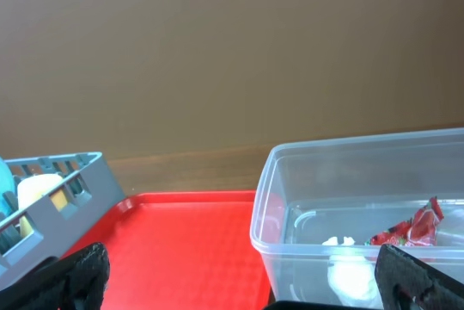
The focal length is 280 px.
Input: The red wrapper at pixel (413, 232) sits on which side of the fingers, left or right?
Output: right
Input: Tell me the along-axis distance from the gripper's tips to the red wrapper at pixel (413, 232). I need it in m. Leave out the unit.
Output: 0.158
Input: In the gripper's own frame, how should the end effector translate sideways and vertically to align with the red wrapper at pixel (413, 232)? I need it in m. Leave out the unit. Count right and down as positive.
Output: [0.177, 0.124]
